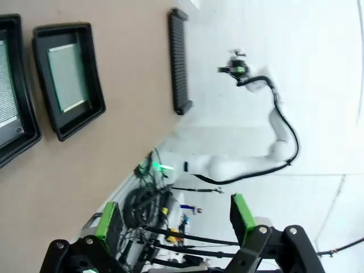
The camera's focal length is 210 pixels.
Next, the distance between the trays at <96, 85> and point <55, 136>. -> Approx. 0.133 m
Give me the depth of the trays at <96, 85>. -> Approx. 0.382 m
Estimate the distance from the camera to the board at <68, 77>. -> Approx. 0.329 m
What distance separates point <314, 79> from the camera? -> Approx. 1.695 m
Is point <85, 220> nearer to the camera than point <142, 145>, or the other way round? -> Point <85, 220>
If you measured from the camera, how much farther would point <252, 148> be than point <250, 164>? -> Approx. 1.064 m
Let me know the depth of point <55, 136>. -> Approx. 0.314 m
